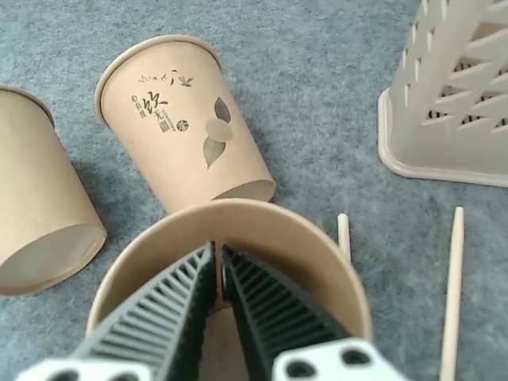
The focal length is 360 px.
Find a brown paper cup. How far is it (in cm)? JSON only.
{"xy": [164, 99], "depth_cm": 16.8}
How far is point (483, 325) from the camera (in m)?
0.175
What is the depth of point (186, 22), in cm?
29.6
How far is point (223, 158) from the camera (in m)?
0.160
